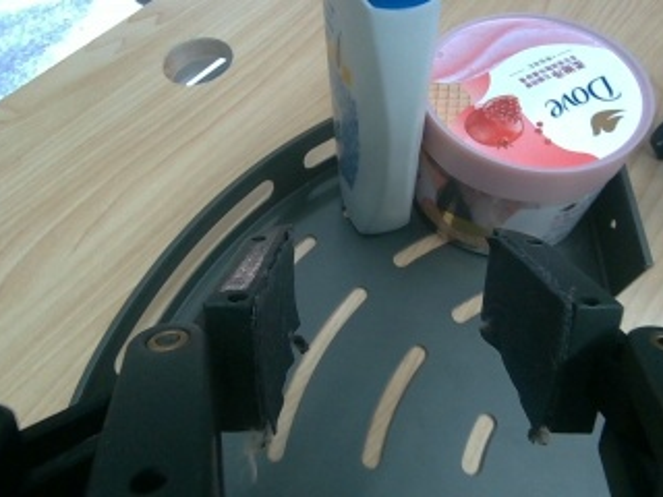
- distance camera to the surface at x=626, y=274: 7.5 inches
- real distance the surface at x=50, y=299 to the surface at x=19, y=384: 1.7 inches
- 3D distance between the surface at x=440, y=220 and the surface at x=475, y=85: 2.6 inches
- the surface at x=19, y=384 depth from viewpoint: 8.5 inches
